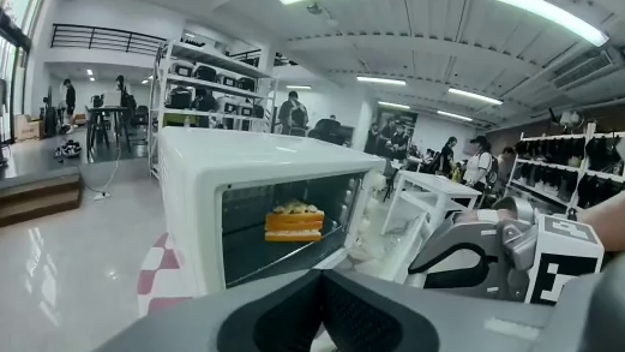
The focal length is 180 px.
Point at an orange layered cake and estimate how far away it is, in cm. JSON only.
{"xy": [294, 221], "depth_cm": 32.8}
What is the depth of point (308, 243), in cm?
35.1
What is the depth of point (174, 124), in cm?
193.7
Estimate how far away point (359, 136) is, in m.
4.641
